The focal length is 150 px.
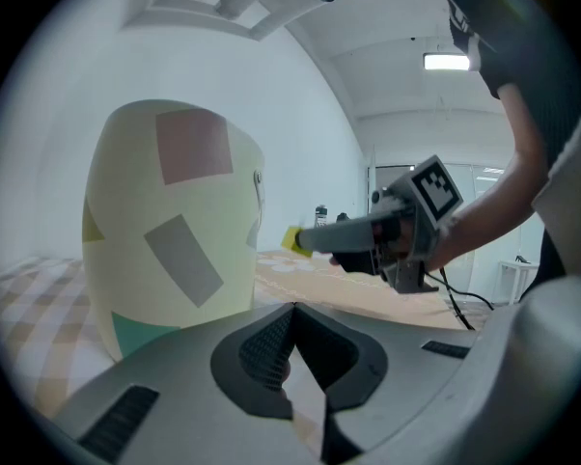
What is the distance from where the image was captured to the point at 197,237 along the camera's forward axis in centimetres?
7.8

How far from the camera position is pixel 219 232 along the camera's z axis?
89 mm

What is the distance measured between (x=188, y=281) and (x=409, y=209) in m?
0.19

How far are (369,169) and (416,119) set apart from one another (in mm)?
1469

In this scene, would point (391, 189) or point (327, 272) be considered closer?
point (391, 189)

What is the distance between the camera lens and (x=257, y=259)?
475 mm

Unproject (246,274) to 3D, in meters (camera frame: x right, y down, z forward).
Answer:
(-0.037, 0.036, 0.119)

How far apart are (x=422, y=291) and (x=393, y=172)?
3.17m

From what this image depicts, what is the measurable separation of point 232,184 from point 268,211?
568 millimetres

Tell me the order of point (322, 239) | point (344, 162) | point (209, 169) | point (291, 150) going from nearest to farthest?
point (209, 169), point (322, 239), point (291, 150), point (344, 162)

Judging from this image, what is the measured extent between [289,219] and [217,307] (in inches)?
27.48

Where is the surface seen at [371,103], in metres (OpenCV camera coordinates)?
(1.523, -2.485, 1.975)

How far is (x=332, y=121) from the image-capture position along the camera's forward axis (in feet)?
3.84

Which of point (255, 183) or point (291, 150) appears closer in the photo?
point (255, 183)

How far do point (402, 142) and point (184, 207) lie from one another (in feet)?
11.21

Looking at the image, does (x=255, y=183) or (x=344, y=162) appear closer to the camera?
(x=255, y=183)

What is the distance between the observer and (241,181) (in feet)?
0.33

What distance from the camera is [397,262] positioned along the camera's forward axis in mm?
134

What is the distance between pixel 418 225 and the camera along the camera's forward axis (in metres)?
0.11

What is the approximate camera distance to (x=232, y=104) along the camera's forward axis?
43.1 centimetres

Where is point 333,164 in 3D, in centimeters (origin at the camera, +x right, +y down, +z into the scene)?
(39.1, -62.8, 122.2)

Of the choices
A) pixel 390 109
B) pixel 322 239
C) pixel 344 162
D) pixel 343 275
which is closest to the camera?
pixel 322 239

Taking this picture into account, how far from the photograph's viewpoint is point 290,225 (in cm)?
79.0
